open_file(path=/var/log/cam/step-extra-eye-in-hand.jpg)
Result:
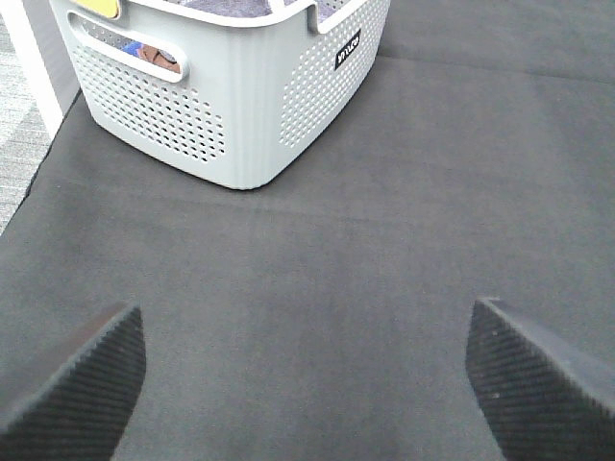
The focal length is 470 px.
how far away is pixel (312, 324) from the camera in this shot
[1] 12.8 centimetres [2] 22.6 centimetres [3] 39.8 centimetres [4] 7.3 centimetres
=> 3
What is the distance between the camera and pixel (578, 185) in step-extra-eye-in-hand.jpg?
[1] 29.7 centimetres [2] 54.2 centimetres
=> 2
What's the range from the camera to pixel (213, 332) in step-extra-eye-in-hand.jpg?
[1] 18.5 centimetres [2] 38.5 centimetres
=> 2
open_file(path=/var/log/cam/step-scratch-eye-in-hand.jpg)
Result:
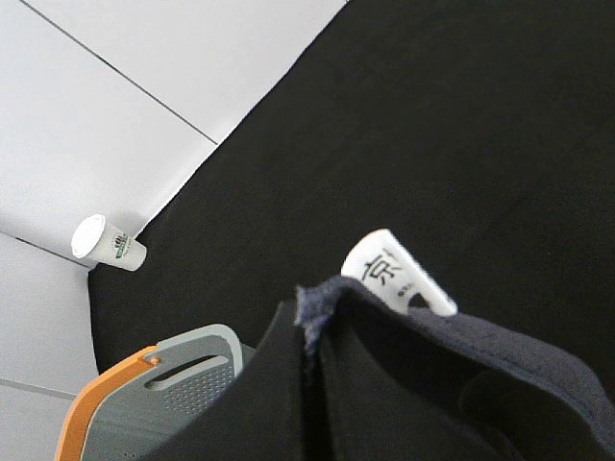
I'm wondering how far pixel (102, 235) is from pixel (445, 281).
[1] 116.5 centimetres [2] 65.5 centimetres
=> 2
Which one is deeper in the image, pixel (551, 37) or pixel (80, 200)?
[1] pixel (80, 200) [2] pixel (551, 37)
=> 1
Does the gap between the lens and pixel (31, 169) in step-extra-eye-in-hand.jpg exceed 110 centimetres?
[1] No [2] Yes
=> 2
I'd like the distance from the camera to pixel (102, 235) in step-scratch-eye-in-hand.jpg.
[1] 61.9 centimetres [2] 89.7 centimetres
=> 2
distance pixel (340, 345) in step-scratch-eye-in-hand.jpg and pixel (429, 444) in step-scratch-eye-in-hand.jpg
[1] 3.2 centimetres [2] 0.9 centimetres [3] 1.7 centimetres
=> 1
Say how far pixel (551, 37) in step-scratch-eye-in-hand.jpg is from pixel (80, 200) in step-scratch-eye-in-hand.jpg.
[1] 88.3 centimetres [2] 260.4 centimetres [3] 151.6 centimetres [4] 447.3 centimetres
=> 1
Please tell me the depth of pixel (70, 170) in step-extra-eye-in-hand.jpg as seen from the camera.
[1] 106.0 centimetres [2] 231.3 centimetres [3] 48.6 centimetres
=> 3
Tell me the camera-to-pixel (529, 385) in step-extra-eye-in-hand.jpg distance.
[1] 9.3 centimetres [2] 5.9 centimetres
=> 1
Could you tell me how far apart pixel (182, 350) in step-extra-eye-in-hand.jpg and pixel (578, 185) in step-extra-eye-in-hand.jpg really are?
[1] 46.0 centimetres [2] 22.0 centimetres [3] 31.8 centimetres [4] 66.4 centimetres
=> 1
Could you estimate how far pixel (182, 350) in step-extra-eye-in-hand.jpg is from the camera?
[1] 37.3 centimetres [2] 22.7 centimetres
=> 1
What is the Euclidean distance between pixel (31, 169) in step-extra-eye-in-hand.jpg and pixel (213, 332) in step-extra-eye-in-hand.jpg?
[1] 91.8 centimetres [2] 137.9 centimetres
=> 2
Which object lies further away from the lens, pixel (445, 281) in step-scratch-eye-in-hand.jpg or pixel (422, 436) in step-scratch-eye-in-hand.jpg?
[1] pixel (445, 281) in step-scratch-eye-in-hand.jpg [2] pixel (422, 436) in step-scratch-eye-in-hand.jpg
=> 1
